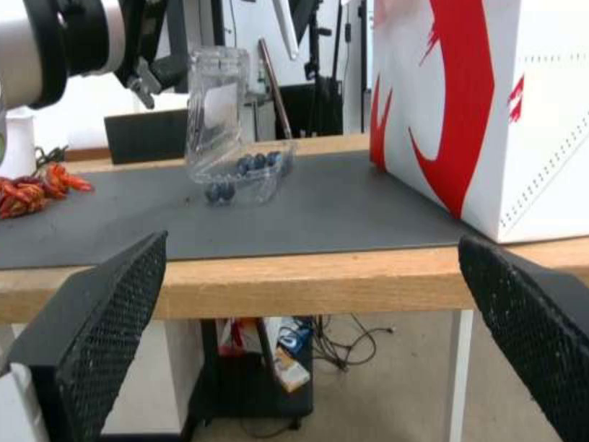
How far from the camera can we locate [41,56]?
223 millimetres

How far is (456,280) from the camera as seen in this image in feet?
0.750

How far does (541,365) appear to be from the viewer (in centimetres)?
8.4

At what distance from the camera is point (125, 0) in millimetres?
270

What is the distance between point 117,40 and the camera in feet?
0.881

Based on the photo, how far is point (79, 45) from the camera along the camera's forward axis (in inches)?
9.67

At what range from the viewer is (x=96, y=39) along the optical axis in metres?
0.256

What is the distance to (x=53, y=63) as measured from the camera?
22.9 centimetres
